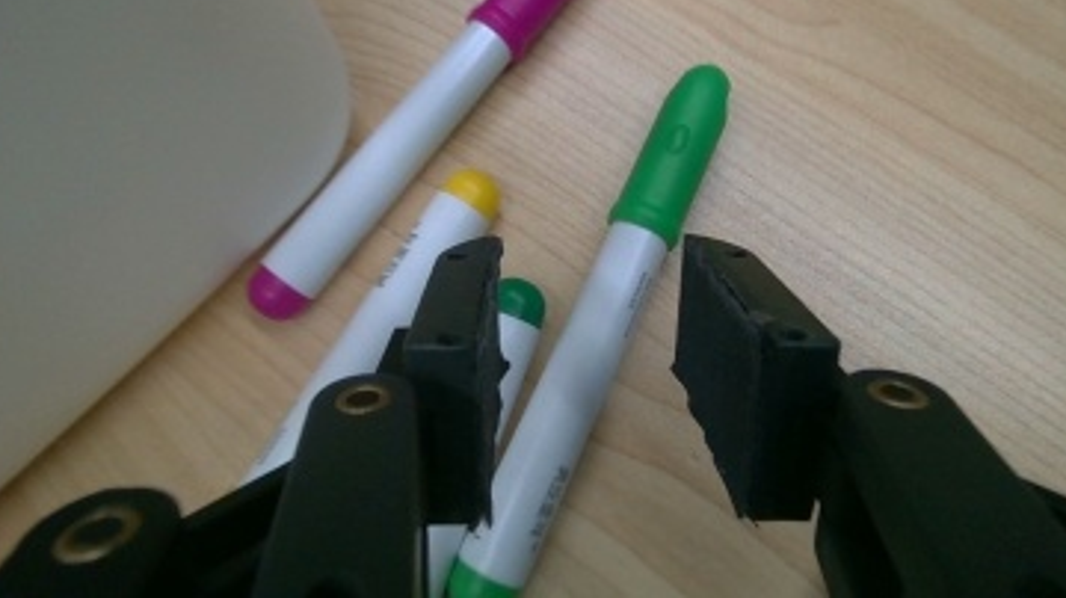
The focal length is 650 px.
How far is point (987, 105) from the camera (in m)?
0.164
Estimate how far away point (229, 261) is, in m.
0.149
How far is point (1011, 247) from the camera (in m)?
0.153
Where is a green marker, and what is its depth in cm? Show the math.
Pixel: (605, 318)
Edges: (566, 323), (625, 349)
Size in pixels = sqrt((625 - 566)^2 + (349 - 323)^2) = 64 px
Real size: about 1.4 cm
Distance = focal length * real size / size in pixels = 650 * 1.4 / 64 = 14.2 cm
